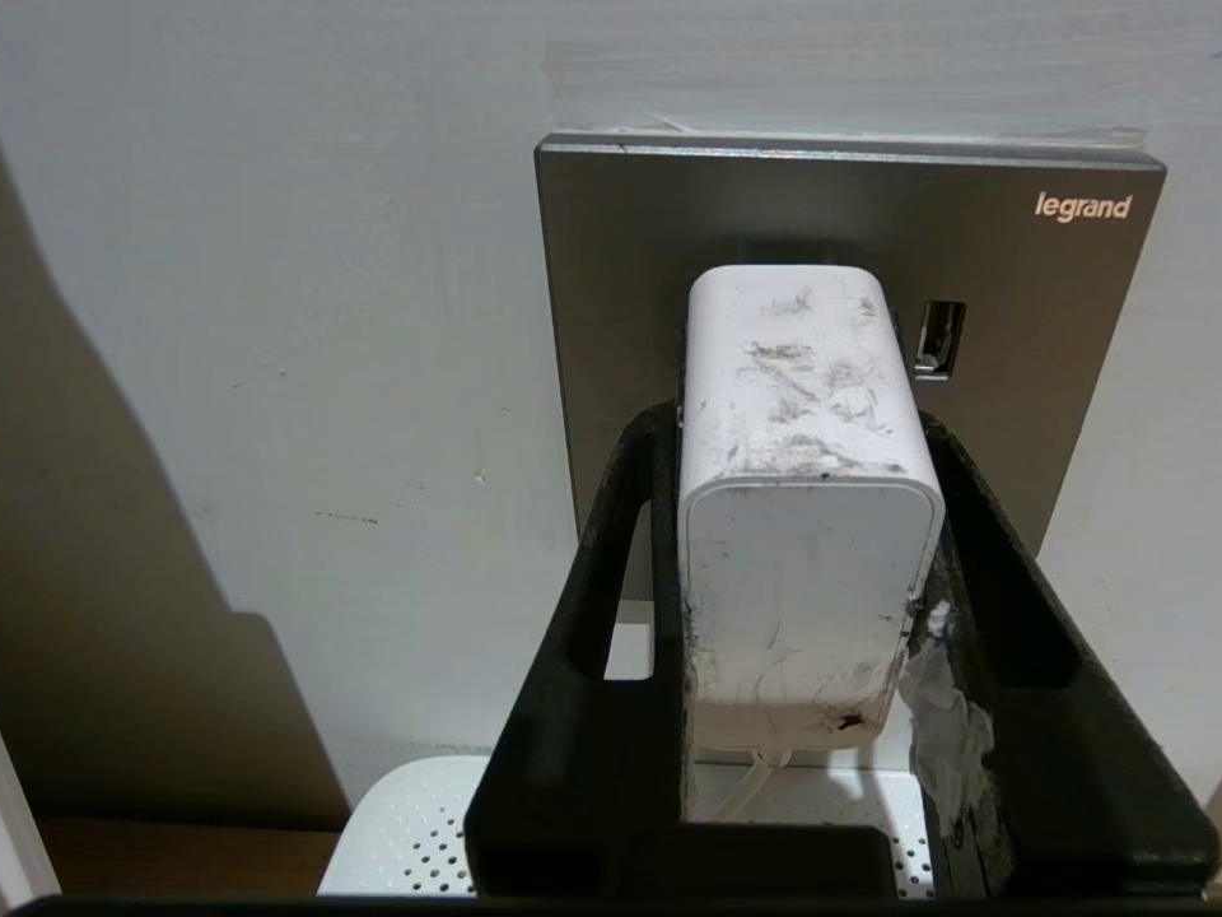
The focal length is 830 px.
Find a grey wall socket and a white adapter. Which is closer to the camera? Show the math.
Grey wall socket: pixel (1046, 317), depth ≈ 13.0 cm
White adapter: pixel (805, 510), depth ≈ 9.3 cm
Depths: 9.3 < 13.0
Closer: white adapter
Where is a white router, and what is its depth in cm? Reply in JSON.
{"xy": [410, 834], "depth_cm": 21.1}
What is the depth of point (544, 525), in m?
0.176
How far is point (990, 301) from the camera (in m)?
0.128
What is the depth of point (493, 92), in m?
0.125
